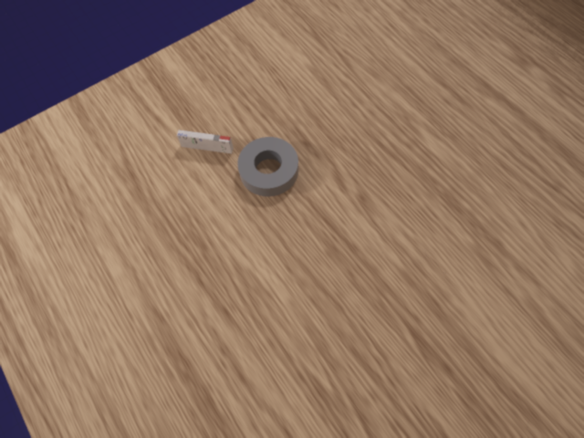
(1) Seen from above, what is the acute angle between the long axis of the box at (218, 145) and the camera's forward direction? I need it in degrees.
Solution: 75
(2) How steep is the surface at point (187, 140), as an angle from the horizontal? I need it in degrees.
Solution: 88
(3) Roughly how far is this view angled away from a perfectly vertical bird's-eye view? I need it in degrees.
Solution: 26
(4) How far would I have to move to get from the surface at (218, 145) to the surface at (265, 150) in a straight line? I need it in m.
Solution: 0.06
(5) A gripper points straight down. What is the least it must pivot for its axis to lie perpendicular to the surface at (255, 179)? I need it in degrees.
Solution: 0
